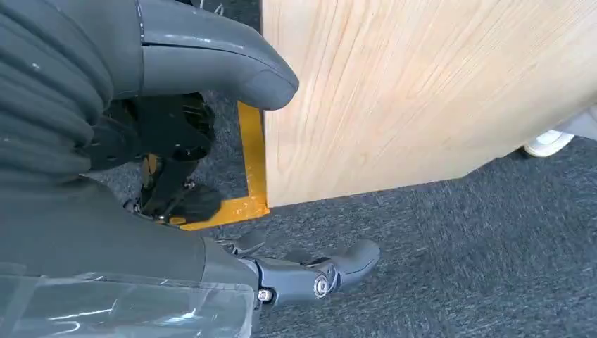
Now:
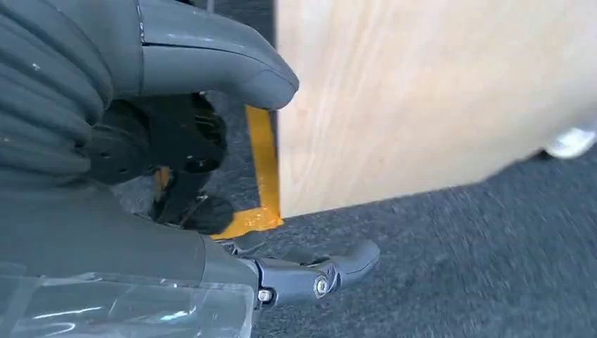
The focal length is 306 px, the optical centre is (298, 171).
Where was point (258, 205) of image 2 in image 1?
[246, 194]
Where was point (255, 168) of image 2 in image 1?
[244, 157]
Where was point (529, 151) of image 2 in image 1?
[511, 149]
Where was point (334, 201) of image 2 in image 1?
[319, 192]
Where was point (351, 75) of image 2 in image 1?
[335, 72]
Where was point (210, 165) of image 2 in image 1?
[198, 154]
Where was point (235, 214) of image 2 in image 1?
[223, 202]
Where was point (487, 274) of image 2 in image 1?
[464, 265]
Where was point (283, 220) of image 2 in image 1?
[269, 209]
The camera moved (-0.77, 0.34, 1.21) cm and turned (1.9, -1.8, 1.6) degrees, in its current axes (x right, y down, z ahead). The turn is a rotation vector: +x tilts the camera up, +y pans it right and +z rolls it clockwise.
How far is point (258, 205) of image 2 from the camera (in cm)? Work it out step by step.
Same point in image 1: (246, 194)
Lens distortion: small
Without the rotation = (246, 194) rotated by (-1.9, 1.8, -1.6) degrees = (256, 205)
Disparity in x = 256 − 258 = -2 px, too small to triangulate
Depth by eye ≈ 77.6 cm
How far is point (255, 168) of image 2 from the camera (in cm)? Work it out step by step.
Same point in image 1: (244, 157)
Lens distortion: small
Without the rotation = (244, 157) rotated by (-1.9, 1.8, -1.6) degrees = (254, 169)
Disparity in x = 254 − 255 = -1 px, too small to triangulate
Depth by eye ≈ 82.1 cm
